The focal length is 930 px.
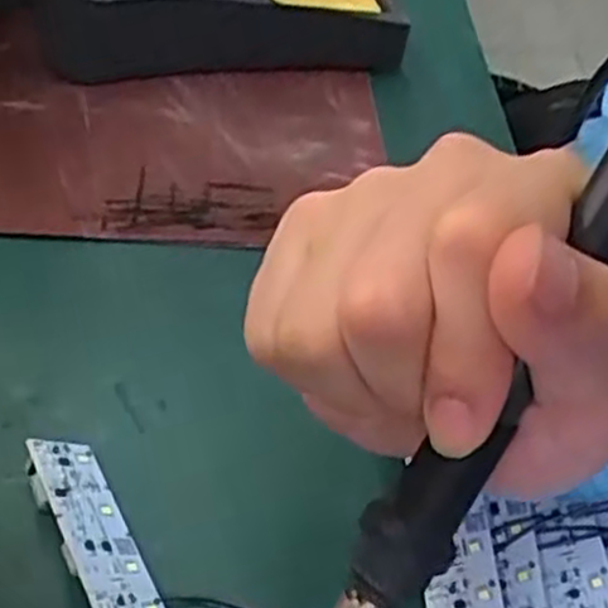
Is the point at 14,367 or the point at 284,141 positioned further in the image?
the point at 284,141

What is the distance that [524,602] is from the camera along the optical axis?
11.59 inches

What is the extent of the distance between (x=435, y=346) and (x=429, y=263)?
17 millimetres

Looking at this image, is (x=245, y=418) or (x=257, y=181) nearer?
(x=245, y=418)

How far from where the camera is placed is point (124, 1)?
0.416 metres

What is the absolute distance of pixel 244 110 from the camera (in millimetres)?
444

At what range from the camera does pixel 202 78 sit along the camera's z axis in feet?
1.473

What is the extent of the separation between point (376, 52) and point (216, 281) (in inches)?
6.20

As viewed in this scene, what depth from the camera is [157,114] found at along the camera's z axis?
0.432m

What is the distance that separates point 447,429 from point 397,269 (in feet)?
0.115

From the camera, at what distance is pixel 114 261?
37.5cm

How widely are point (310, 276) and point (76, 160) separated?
0.750ft

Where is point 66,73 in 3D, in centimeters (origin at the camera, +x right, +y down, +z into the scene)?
(-11.0, -10.5, 43.7)

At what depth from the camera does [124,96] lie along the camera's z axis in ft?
1.429

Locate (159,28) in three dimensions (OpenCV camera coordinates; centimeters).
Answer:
(-6.5, -12.2, 42.8)

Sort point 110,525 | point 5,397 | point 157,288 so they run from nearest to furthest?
point 110,525 → point 5,397 → point 157,288

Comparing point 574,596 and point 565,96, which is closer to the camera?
point 574,596

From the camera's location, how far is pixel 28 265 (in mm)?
366

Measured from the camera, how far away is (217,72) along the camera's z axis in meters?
0.453

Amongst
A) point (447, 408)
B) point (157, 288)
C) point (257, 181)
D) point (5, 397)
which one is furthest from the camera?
point (257, 181)

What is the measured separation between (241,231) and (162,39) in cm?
10.3

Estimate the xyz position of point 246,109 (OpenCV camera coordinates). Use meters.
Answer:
(-0.027, -0.090, 0.445)

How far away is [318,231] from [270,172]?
0.674ft
